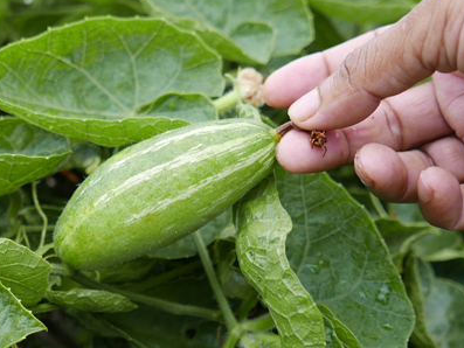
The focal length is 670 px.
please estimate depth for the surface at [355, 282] roughly 10.6 inches
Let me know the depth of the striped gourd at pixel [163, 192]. roughly 8.3 inches
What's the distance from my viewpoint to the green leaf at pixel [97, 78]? roughly 11.2 inches
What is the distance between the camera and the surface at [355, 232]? roughly 10.6 inches
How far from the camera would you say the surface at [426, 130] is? roughly 10.6 inches
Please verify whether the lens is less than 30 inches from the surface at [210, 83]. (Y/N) Y
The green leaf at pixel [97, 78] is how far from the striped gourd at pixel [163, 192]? roughly 3.6 inches
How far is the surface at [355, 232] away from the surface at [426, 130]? roughly 1.9 inches
